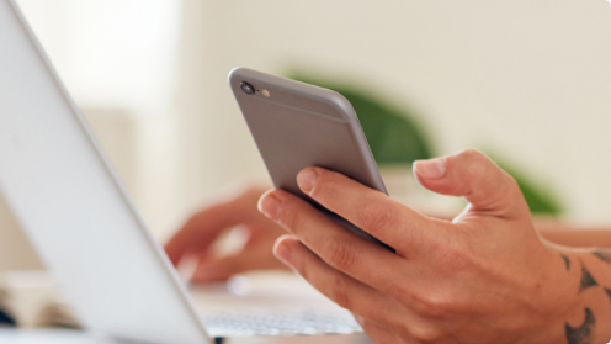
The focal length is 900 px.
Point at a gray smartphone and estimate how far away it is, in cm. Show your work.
Position in the image: (304, 133)
Opposite edges: (233, 69), (391, 248)
Size in the image = √((391 − 233)² + (248 − 69)²) = 239 px
Real size ≈ 13.2 cm
Distance from the camera = focal length × real size / size in the image = 900 × 13.2 / 239 = 49.7 cm
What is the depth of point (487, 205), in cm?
51.8
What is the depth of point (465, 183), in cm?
51.2
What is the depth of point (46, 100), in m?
0.498
